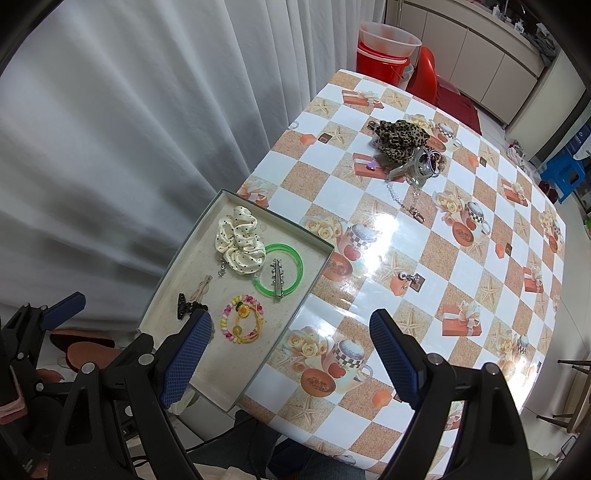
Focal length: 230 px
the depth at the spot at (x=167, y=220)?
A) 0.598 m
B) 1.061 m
A)
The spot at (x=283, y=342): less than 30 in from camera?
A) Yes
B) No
A)
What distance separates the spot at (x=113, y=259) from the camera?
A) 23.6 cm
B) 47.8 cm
B)
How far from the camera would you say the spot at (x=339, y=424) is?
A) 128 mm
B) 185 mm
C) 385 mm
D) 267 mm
D)
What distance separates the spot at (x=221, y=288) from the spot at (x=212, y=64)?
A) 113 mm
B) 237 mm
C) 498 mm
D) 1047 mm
C)
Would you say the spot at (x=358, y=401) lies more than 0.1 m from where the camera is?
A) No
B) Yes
B)
